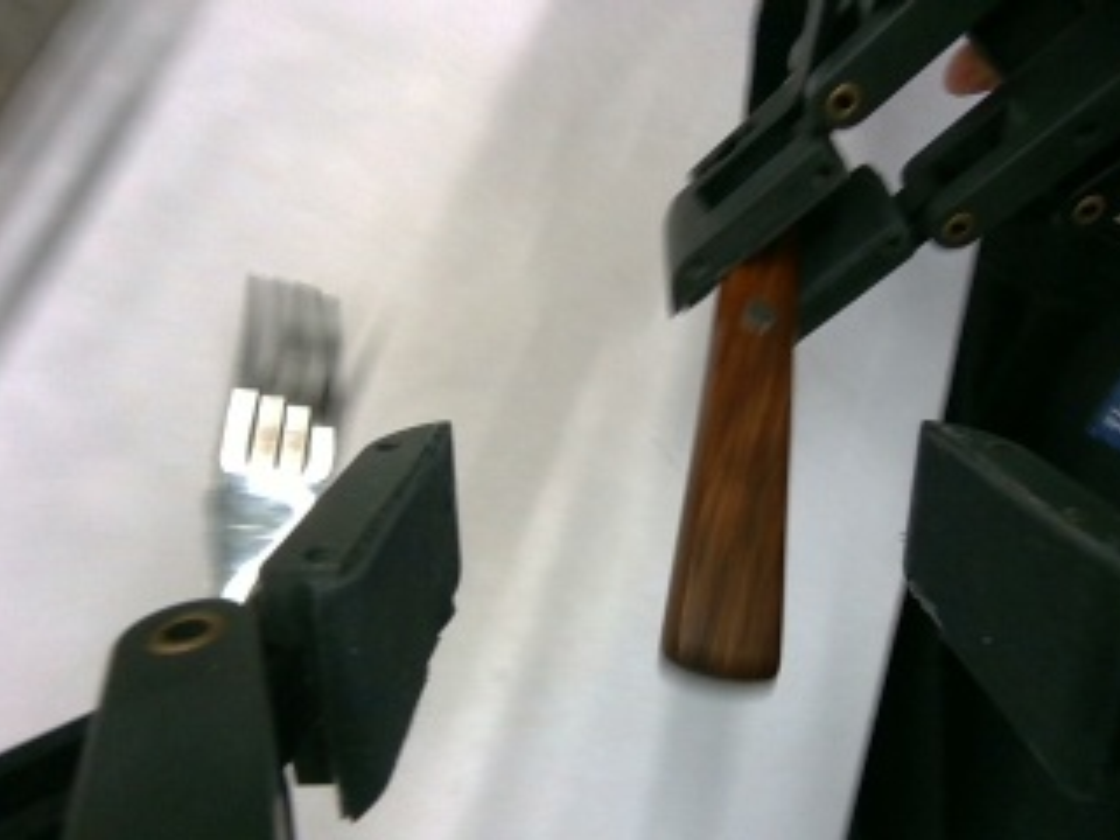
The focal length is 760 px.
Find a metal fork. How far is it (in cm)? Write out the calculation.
Pixel: (274, 460)
Opposite edges: (221, 434), (332, 450)
Size in pixels = √((332 - 221)² + (450 - 434)²) = 112 px
Actual size ≈ 2.5 cm
Depth = focal length × actual size / size in pixels = 760 × 2.5 / 112 = 17.0 cm
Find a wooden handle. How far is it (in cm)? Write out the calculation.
Pixel: (722, 617)
Opposite edges: (693, 454), (784, 460)
Size in pixels = √((784 - 693)² + (460 - 454)²) = 91 px
Actual size ≈ 1.4 cm
Depth = focal length × actual size / size in pixels = 760 × 1.4 / 91 = 11.7 cm
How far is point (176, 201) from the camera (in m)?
0.185
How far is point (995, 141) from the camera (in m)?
0.130
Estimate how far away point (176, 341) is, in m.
0.178
